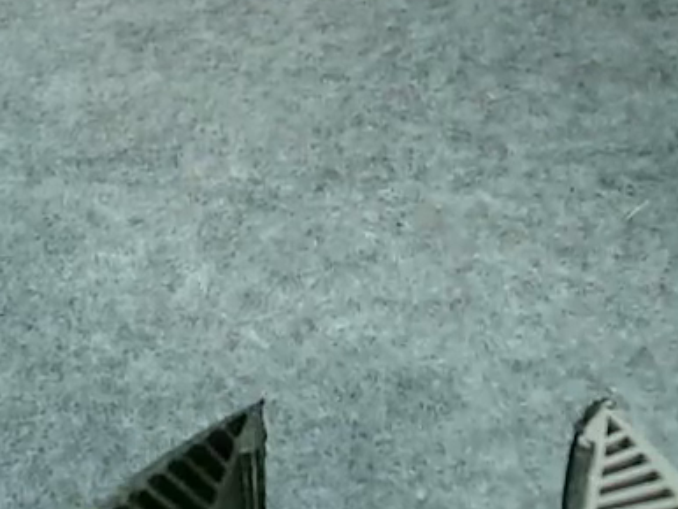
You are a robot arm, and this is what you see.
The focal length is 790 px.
From where this photo was taken, how far away is the spot at pixel [596, 260] (m)? Answer in JSON.
Answer: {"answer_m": 0.181}
Depth of the spot at pixel [192, 97] from the viewer (m)? Answer in JSON.
Answer: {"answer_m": 0.222}
Q: distance between the spot at pixel [246, 81] and the spot at pixel [292, 487] (m)? Answer in JSON.
Answer: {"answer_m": 0.114}
